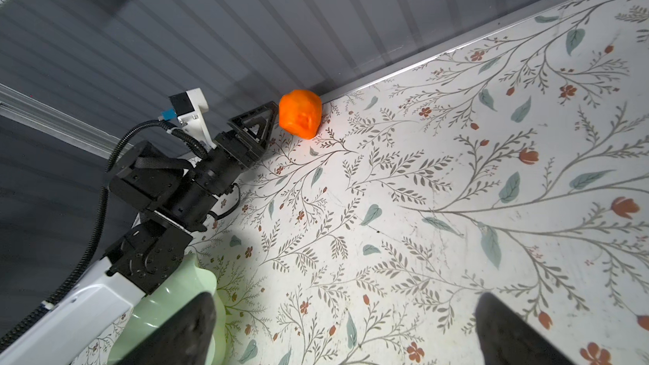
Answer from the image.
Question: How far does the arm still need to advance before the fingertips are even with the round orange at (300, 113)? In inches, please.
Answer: Along the gripper's pointing direction, the round orange at (300, 113) lies ahead of the fingertips by 13.5 in.

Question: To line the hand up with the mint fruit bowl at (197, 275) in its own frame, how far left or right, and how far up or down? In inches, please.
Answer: Aligning the claw with the mint fruit bowl at (197, 275) in gripper coordinates takes 7.9 in left and 8.1 in down.

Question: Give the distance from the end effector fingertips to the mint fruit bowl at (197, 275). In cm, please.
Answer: Measured from the fingertips, the mint fruit bowl at (197, 275) is 34.7 cm away.

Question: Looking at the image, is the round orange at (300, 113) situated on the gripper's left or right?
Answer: In the photo, the round orange at (300, 113) is found to the left of the gripper.

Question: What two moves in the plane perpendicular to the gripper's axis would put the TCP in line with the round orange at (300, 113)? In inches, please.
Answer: In the gripper's own frame, pointing the fingers straight at the round orange at (300, 113) calls for a shift of 2.7 in left and 1.6 in down.

